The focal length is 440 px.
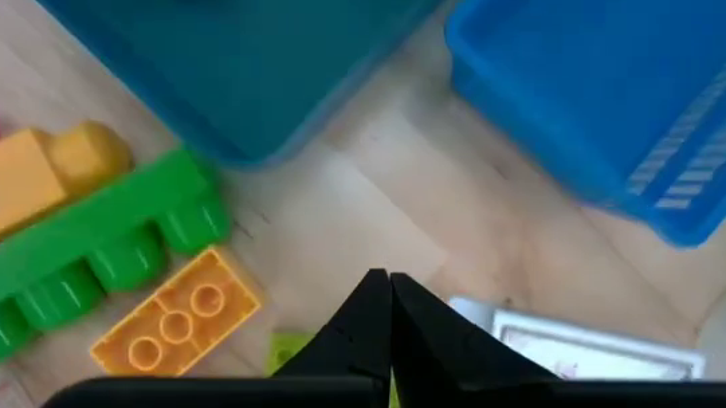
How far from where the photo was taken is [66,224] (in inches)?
6.22

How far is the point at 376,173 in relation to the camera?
19.9cm

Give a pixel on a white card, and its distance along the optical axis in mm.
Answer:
[596,353], 183 mm

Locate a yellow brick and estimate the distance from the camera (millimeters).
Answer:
[32,172], 158 millimeters

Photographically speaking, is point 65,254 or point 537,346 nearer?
point 65,254

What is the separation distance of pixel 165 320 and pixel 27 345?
0.239 feet

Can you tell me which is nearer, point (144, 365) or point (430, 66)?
point (144, 365)

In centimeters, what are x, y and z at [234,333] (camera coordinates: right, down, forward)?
(-5.7, 5.8, 19.0)

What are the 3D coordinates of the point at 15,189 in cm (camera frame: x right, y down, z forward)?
(-13.1, -0.5, 15.8)

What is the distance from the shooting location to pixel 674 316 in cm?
20.5

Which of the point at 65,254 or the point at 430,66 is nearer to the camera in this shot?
the point at 65,254

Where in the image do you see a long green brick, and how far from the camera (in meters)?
[67,273], 0.164 meters

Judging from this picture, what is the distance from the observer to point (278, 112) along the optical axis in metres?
0.20

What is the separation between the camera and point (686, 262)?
0.678 ft

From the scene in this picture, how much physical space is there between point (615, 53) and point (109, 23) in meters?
0.23

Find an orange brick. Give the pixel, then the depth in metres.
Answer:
(176, 312), 0.168 metres

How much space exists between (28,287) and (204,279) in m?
0.07

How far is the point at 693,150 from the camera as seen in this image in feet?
0.59

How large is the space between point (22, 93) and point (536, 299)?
251mm

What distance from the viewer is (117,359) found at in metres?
0.17

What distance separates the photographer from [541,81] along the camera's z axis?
8.00 inches
